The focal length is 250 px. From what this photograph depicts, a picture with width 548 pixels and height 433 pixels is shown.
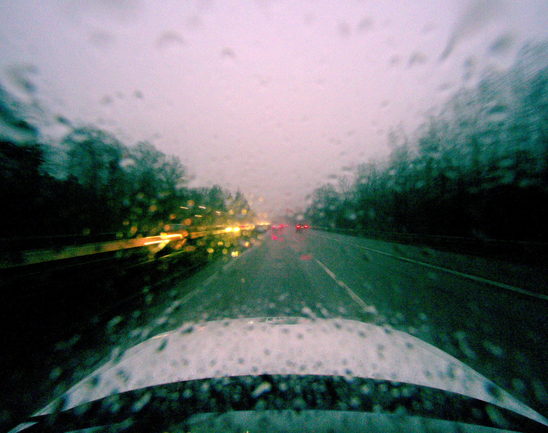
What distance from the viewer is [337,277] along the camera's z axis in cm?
705

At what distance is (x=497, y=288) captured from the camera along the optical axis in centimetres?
581

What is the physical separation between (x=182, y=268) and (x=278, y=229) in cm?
3850

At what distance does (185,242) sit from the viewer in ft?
33.2

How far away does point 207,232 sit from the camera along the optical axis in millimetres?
14498

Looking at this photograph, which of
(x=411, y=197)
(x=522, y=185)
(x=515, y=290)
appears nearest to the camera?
(x=515, y=290)

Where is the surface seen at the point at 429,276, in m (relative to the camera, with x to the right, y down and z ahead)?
(4.36, 1.67, 7.01)

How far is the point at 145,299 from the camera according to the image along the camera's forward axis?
5304mm

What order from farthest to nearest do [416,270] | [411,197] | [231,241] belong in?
[411,197]
[231,241]
[416,270]

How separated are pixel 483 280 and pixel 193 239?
35.0ft

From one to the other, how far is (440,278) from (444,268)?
76.2 inches

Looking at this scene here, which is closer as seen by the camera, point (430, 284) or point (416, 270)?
point (430, 284)

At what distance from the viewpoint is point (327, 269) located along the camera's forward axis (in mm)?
8256

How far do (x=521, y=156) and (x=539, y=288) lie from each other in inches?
1403

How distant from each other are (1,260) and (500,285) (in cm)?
992

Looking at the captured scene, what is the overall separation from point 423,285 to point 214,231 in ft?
40.8

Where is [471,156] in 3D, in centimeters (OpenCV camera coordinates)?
(3599, -1078, 4561)

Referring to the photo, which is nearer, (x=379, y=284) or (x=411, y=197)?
(x=379, y=284)

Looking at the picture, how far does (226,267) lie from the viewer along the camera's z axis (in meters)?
8.96

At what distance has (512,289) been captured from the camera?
5.55 metres

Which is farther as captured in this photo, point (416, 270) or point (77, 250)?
point (416, 270)

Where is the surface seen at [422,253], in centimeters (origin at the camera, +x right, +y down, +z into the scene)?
(1012, 246, 1701)

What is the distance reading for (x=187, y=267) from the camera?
325 inches
